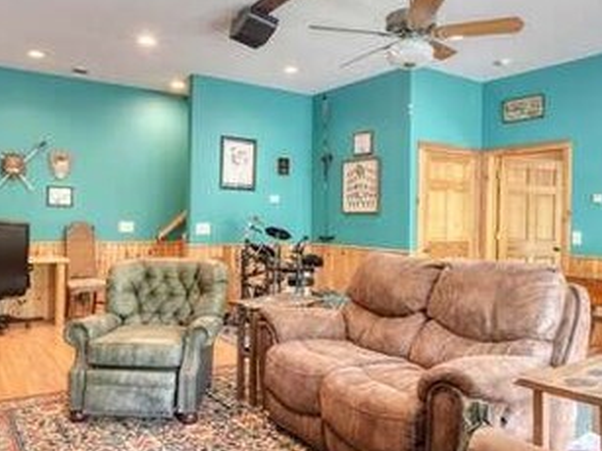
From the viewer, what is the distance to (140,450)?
2.88 metres

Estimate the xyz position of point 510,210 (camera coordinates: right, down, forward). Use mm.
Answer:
(2373, -169, 6243)

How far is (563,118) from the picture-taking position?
5.48 meters

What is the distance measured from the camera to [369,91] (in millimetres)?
6260

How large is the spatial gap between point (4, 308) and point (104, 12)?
3.56 metres

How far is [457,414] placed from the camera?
6.77ft

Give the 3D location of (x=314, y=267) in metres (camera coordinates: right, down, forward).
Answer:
(0.15, 0.45, 6.03)

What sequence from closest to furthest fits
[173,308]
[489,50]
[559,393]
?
[559,393] → [173,308] → [489,50]

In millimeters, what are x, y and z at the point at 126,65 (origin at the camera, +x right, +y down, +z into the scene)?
(-1854, -1703, 5900)

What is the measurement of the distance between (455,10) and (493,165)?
2423mm

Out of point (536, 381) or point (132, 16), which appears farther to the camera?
point (132, 16)

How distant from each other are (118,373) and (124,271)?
31.0 inches

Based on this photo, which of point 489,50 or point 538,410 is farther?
point 489,50

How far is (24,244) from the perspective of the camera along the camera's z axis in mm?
5402

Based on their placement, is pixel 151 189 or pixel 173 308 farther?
pixel 151 189

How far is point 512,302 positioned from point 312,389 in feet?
3.47

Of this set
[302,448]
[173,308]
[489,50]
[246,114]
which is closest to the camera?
[302,448]

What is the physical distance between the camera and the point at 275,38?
4.90 m

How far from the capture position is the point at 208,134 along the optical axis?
627 cm

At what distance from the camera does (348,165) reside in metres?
6.56

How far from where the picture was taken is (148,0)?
13.5 feet

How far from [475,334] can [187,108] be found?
17.1ft

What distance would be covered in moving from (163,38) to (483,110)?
11.7ft
